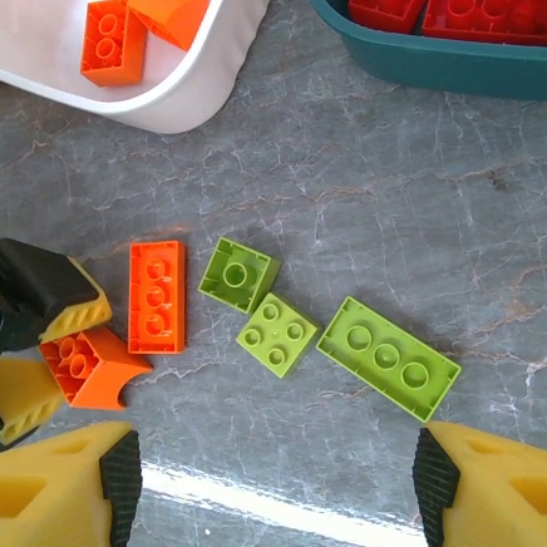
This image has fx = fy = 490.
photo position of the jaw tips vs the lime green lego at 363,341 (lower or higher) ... lower
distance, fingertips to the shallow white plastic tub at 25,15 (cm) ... 32.9
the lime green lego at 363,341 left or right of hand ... right
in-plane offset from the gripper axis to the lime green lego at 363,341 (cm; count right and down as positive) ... [4.4, 7.2]
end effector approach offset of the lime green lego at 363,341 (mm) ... 135
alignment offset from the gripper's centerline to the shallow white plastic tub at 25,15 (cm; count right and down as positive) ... [-15.9, -7.7]
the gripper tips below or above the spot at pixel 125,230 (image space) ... below
